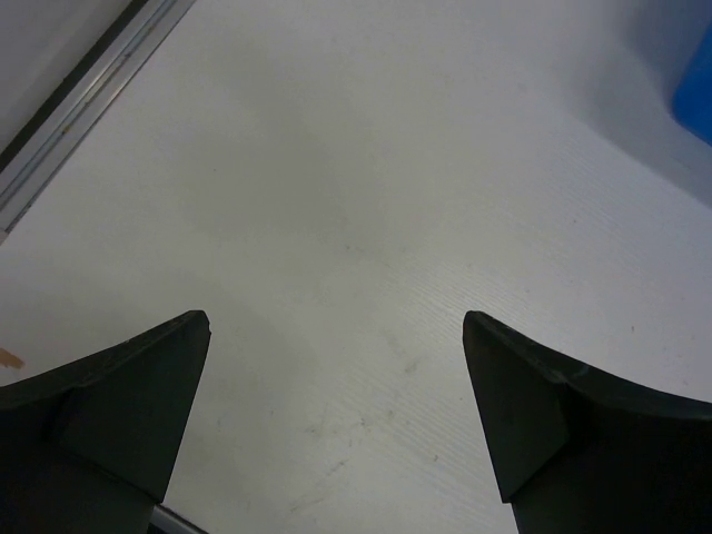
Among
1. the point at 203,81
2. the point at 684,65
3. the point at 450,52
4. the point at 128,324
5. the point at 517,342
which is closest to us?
the point at 517,342

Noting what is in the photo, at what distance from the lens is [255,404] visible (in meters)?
0.291

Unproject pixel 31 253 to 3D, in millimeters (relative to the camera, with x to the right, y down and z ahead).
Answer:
(-220, -14, 290)

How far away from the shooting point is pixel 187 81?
1.036 ft

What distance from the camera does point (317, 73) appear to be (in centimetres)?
32.8

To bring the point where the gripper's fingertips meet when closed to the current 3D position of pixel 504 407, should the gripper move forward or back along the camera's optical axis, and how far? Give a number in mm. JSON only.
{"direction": "back", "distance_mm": 38}

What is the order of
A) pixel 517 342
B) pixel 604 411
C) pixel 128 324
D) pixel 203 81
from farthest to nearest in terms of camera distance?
pixel 203 81
pixel 128 324
pixel 517 342
pixel 604 411

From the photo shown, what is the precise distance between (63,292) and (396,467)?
0.254 meters

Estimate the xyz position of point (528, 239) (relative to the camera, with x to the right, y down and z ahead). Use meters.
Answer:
(0.129, -0.025, 0.329)

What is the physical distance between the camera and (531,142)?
1.117ft

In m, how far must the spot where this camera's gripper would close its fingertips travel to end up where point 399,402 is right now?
0.172

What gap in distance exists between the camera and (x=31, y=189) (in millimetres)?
301

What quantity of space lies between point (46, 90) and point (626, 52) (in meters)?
0.472

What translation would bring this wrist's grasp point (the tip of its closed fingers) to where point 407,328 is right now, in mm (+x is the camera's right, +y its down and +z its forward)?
(41, 23, 160)

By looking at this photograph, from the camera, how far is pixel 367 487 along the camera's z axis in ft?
0.957

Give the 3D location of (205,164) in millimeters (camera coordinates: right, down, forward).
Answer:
(-109, -78, 309)

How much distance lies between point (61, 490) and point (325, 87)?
31.0 centimetres

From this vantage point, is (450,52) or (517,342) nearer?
(517,342)

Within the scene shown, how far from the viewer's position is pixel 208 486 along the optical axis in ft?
0.920

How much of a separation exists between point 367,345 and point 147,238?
0.169 m

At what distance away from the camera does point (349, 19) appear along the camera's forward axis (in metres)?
0.337

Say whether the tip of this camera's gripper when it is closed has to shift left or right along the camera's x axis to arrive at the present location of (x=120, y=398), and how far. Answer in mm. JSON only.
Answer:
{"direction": "left", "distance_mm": 45}

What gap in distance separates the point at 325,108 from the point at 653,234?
27.6cm

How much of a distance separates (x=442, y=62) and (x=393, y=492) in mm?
321

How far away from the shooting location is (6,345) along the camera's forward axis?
0.280 meters

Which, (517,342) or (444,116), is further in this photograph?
(444,116)
